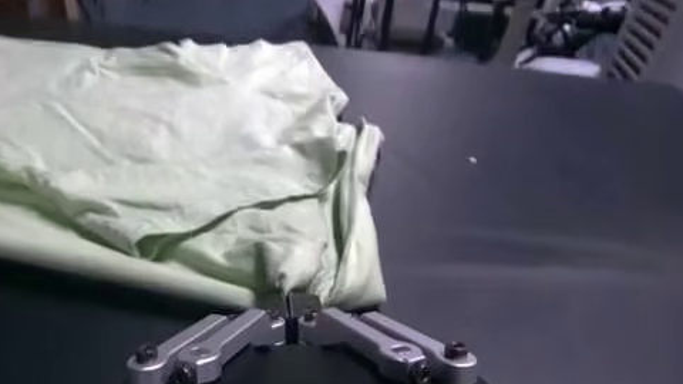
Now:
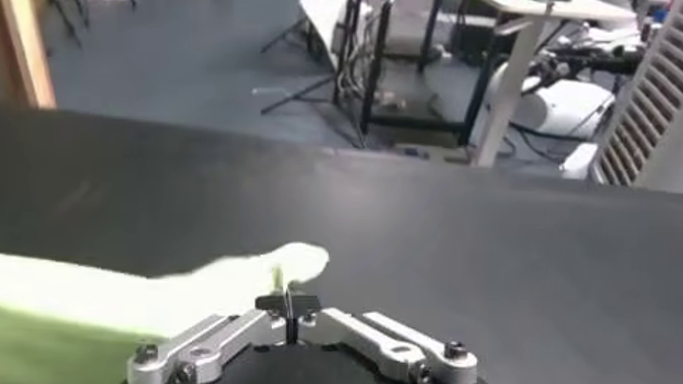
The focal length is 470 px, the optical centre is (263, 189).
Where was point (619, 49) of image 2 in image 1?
[606, 9]
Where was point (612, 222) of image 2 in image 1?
[575, 91]
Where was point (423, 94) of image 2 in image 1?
hidden
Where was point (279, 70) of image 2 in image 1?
hidden
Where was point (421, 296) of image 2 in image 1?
[428, 119]
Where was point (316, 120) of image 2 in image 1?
hidden
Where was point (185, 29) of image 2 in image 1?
[197, 18]
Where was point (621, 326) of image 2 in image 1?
[572, 136]
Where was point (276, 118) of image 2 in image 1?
hidden
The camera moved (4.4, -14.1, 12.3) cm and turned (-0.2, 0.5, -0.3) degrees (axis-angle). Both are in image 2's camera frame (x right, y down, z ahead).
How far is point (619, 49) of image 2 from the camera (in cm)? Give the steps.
In image 1: (606, 9)
Lens distortion: small
With the camera's turn undone = (606, 9) rotated by (0.2, -0.5, 0.3) degrees = (601, 10)
Shift in y = 10 - 49 = -39 px
Pixels from centre = 10 - 189 = -179 px
Depth = (focal length · move down - pixels from centre · move ahead) / shift = (470 · (-14.1) - (-179) · 12.3) / (-39) = (-6627 - (-2201.7)) / (-39) = -4425.3 / (-39) = 113.5 cm
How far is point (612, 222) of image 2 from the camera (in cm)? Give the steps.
In image 1: (575, 91)
Lens distortion: small
With the camera's turn undone = (575, 91) rotated by (0.2, -0.5, 0.3) degrees = (570, 91)
Shift in y = 91 - 222 = -131 px
Pixels from centre = 91 - 189 = -98 px
Depth = (focal length · move down - pixels from centre · move ahead) / shift = (470 · (-14.1) - (-98) · 12.3) / (-131) = (-6627 - (-1205.4)) / (-131) = -5421.6 / (-131) = 41.4 cm
